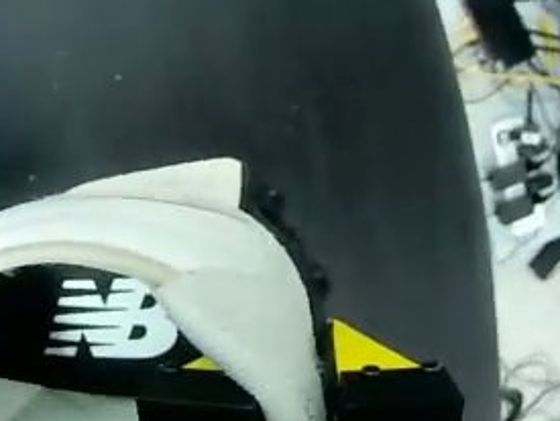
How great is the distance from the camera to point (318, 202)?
0.259m

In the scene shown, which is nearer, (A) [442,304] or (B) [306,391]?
(B) [306,391]

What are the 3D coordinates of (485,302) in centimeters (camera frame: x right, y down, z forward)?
(14.3, 6.7, 27.3)

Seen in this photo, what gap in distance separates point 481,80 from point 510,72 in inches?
2.98

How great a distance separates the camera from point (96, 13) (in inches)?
9.24

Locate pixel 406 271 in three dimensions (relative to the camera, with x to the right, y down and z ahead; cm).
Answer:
(8.1, 4.0, 26.8)

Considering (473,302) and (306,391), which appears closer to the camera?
(306,391)

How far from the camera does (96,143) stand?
25.3cm

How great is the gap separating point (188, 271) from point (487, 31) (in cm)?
96.0

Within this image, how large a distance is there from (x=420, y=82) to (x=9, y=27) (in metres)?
0.280

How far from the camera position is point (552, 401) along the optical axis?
1.173 metres

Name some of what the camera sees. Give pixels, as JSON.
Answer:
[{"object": "shoe", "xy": [119, 277]}]

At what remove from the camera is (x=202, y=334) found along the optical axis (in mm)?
85

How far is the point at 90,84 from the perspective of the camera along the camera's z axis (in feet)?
0.804

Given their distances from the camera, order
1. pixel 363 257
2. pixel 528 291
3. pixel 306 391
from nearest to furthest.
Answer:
pixel 306 391 < pixel 363 257 < pixel 528 291

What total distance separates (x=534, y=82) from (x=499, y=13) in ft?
0.587

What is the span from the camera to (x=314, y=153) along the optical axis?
0.252 metres

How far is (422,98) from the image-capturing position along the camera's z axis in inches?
9.59
